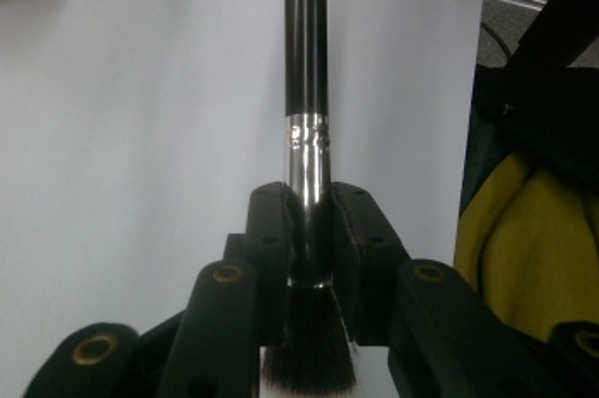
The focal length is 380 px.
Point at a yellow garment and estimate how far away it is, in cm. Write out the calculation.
Position in the image: (547, 246)
Endpoints: (521, 331), (593, 195)
Size in pixels = √((593 - 521)² + (331 - 195)²) = 154 px
Actual size ≈ 10.0 cm
Depth = focal length × actual size / size in pixels = 380 × 10.0 / 154 = 24.7 cm
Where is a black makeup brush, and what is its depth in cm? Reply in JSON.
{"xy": [309, 365], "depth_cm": 8.0}
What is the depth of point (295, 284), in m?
0.09
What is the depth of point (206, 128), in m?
0.19
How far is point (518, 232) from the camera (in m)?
0.25
